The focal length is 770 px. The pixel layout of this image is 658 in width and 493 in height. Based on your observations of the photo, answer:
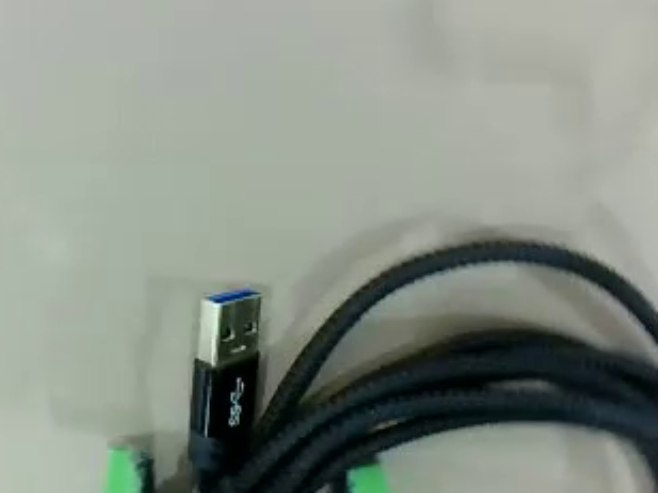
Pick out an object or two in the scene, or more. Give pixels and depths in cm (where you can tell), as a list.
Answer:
- braided cable (530, 408)
- USB plug (229, 361): 13.9 cm

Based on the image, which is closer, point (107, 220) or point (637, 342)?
point (107, 220)

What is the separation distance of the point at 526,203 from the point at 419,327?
0.03 metres

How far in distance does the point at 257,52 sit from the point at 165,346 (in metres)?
0.06

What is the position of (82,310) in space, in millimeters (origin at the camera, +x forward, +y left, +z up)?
(142, 47, -12)

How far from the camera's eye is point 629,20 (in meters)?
0.15

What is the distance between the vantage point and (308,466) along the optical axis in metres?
0.14

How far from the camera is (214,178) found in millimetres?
141

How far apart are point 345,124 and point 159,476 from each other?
0.08m

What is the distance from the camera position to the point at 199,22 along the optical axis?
13.5 cm

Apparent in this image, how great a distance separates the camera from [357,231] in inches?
5.77

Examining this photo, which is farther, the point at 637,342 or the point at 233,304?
the point at 637,342

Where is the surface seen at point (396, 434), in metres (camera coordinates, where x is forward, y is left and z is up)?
(0.146, -0.013, -0.036)

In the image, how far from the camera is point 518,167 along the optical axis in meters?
0.15

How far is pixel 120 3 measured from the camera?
0.433ft

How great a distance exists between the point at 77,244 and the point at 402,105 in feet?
0.22

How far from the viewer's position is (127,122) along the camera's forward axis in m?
0.14

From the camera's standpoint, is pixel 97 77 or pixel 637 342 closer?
pixel 97 77
